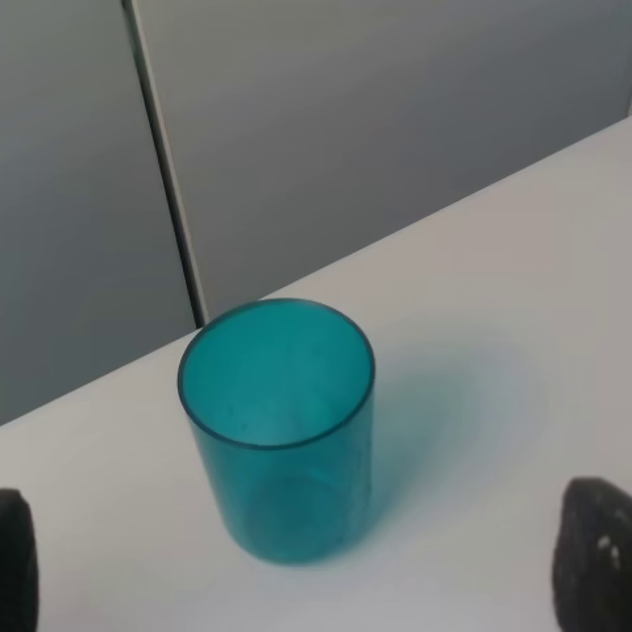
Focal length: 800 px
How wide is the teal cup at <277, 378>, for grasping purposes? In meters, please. 0.064 meters.
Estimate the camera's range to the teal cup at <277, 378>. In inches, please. 12.9 inches.
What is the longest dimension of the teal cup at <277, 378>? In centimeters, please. 10.5 centimeters.
